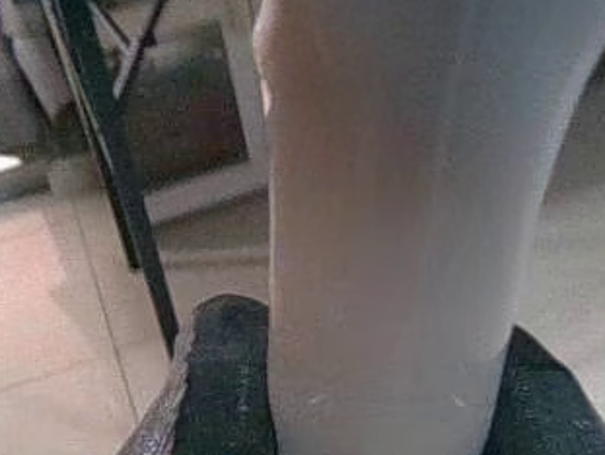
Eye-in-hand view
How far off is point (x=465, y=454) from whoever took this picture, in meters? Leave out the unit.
0.066
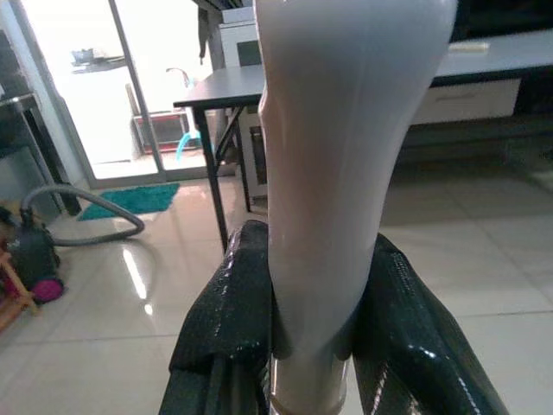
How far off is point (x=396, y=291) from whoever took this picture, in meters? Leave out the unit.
0.064
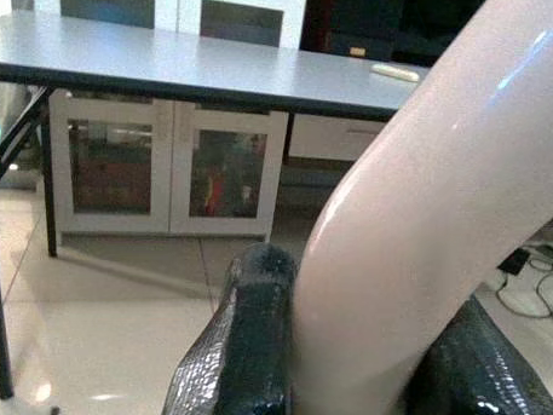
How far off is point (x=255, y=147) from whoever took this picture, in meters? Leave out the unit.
1.378
